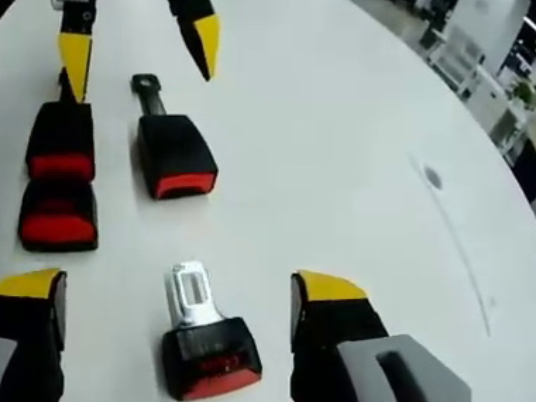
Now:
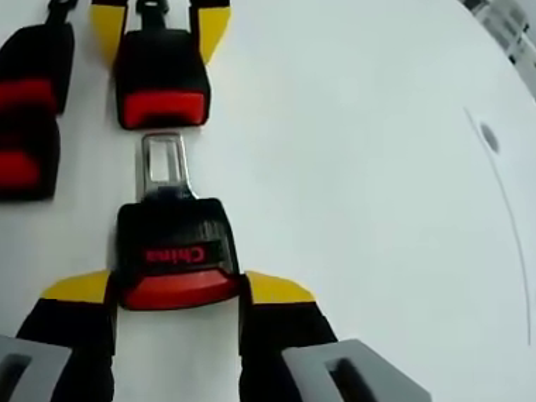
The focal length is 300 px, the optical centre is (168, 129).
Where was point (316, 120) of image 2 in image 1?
[287, 178]
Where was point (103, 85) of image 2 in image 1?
[122, 155]
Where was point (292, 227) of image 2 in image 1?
[276, 259]
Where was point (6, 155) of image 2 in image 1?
[65, 218]
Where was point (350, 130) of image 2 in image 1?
[314, 183]
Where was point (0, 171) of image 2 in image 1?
[60, 230]
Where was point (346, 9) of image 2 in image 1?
[309, 75]
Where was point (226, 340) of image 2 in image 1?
hidden
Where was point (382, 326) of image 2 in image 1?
hidden
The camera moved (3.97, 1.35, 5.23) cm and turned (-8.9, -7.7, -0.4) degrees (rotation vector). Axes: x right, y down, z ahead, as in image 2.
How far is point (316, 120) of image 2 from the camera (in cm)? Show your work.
Match in image 1: (287, 178)
Lens distortion: too large to triangulate
Estimated depth: about 19.8 cm
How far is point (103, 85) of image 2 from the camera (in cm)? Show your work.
Match in image 1: (122, 155)
Lens distortion: small
Corrected for the turn = (122, 155) rotated by (8.9, 7.7, 0.4) degrees = (163, 108)
Shift in x = 163 - 103 = 60 px
Pixels from centre = 163 - 168 = -5 px
Depth = (focal length * move right - pixels from centre * move ahead) / shift = (300 * 3.97 - (-5) * 5.23) / 60 = (1191 - (-26.15)) / 60 = 1217.15 / 60 = 20.3 cm
